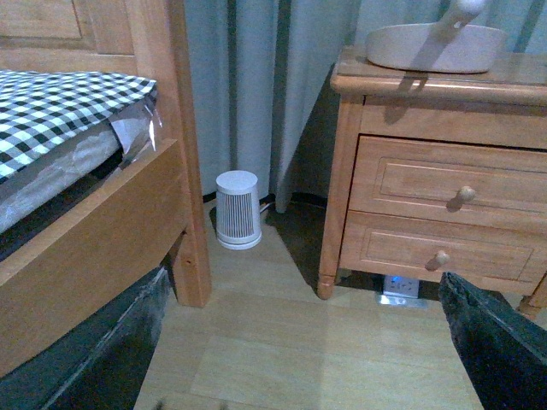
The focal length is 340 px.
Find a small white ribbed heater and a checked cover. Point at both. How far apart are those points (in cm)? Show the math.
Small white ribbed heater: pixel (237, 210), depth ~ 88.8 cm
Checked cover: pixel (51, 107), depth ~ 34.0 cm
Difference in the image plane ~ 16.8 cm
Depth difference = 88.8 - 34.0 = 54.8 cm
Distance = sqrt(difference in the image plane**2 + depth difference**2) = sqrt(16.8**2 + 54.8**2) = 57.3 cm
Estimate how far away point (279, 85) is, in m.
0.871
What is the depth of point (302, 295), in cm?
79.6
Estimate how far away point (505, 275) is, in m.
0.631
